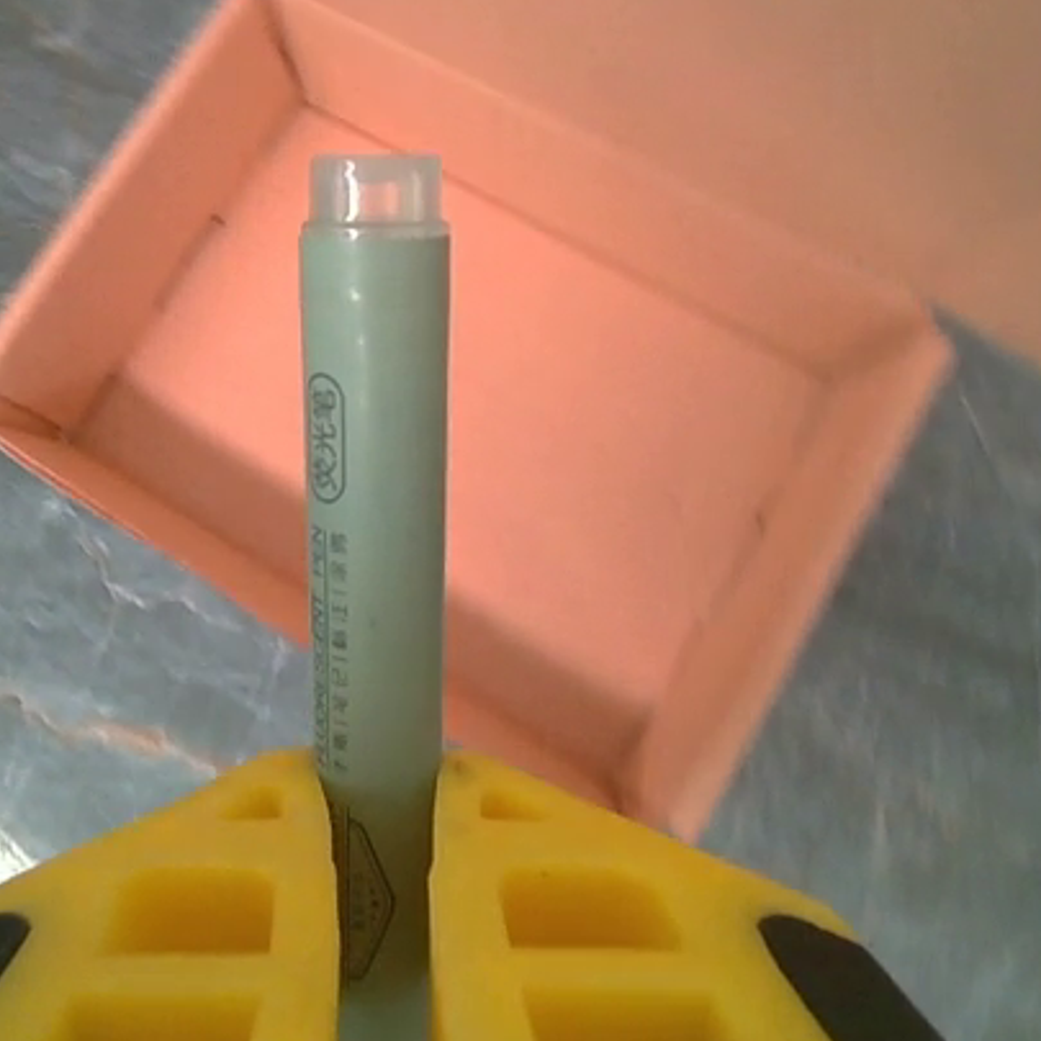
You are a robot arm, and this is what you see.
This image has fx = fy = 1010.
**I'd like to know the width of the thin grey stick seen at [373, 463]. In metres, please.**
0.010 m.

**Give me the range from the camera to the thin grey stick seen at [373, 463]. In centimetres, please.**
7.4 cm.

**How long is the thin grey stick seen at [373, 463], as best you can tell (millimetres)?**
64 mm.

